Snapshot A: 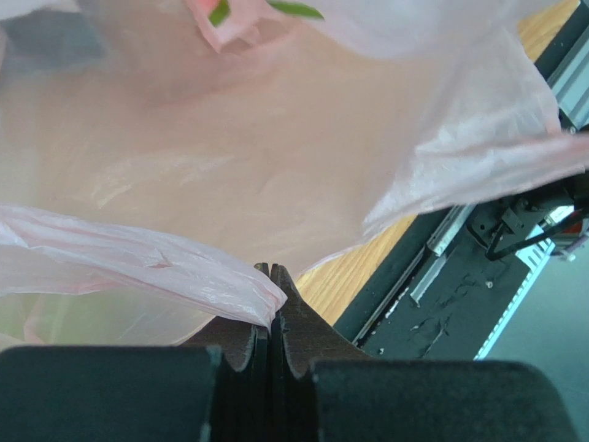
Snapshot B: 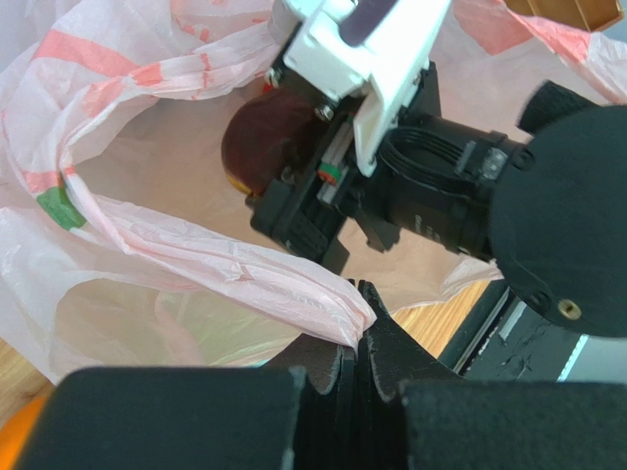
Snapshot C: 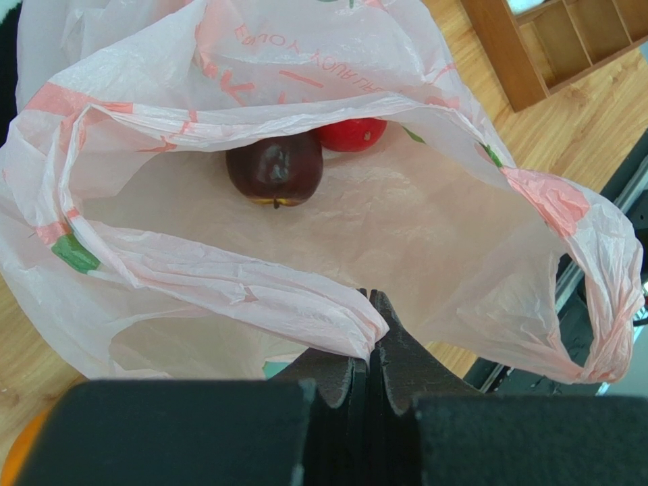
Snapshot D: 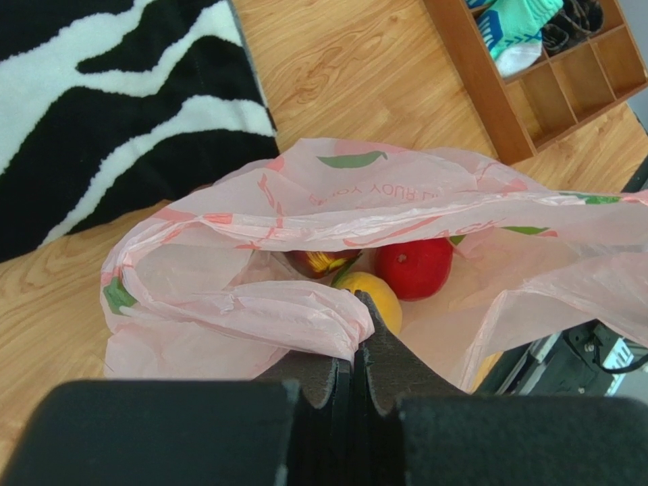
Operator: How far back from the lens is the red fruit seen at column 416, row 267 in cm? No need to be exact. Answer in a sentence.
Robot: It's 33 centimetres away.
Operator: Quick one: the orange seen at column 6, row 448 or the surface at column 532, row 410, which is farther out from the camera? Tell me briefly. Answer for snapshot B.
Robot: The orange seen at column 6, row 448, I'd say.
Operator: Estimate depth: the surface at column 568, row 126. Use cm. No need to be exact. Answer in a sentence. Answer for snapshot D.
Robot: That's 51 centimetres.
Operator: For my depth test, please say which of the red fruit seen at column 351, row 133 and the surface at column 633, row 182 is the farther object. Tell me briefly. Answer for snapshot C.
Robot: The surface at column 633, row 182, I'd say.
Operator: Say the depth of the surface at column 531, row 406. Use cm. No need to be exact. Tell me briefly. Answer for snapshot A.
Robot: 3 centimetres.
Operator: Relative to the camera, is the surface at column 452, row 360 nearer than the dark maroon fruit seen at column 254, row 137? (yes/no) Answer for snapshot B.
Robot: no
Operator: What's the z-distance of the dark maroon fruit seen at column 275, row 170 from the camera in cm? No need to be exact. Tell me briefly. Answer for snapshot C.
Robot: 33 centimetres.
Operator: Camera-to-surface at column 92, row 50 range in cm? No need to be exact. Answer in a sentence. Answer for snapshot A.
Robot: The depth is 30 centimetres.
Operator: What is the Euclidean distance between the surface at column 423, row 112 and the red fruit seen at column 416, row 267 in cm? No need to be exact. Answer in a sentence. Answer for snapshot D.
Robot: The distance is about 24 centimetres.
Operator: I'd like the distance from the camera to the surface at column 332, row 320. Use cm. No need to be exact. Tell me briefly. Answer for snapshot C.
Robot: 10 centimetres from the camera.
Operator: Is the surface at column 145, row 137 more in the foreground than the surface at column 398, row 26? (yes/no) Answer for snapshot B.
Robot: no
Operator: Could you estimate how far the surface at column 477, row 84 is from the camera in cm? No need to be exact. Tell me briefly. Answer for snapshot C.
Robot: Looks like 47 centimetres.
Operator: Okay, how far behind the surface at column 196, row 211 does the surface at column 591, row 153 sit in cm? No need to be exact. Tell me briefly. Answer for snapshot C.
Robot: 16 centimetres more distance.
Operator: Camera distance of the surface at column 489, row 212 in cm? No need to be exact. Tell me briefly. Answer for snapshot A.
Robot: Maybe 46 centimetres.
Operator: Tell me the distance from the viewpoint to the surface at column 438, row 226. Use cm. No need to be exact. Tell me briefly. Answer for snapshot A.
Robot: Depth: 45 centimetres.
